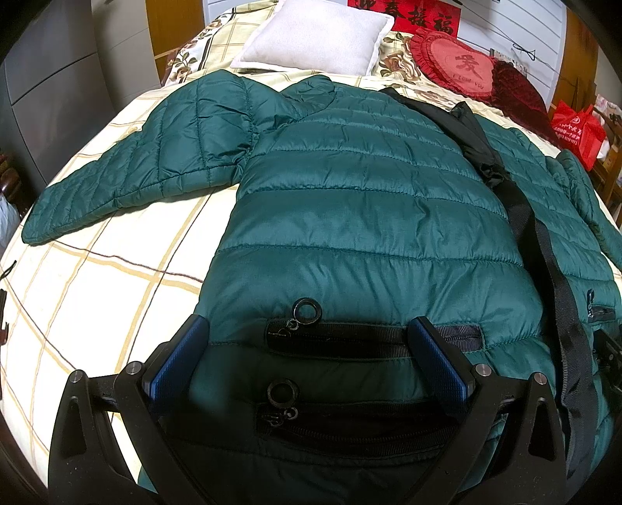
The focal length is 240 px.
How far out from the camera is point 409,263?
0.116 metres

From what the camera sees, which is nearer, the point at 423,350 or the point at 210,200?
the point at 423,350

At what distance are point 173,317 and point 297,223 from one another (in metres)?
0.093

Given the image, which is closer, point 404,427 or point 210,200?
point 404,427

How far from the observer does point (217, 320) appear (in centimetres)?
10.1

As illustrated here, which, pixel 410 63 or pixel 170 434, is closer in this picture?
pixel 170 434

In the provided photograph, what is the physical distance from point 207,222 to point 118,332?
0.345ft

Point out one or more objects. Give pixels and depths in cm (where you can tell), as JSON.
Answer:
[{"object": "dark green quilted puffer jacket", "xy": [365, 202], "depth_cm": 13.9}, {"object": "cream plaid sheet", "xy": [97, 295]}, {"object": "white pillow", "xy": [314, 39]}, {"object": "grey wardrobe", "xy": [51, 78]}]

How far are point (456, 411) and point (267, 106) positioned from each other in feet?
0.843

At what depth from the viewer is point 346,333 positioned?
0.098 meters

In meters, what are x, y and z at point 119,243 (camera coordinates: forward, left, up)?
(0.159, 0.162, 0.010)

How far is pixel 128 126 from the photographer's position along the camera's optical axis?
1.074ft

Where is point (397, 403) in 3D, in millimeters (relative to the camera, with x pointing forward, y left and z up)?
(79, -36, -60)

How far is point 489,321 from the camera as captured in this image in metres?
0.095

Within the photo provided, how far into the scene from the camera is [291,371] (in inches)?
3.50

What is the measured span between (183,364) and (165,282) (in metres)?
0.081

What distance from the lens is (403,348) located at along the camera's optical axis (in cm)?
9.4

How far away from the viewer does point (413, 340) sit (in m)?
0.092
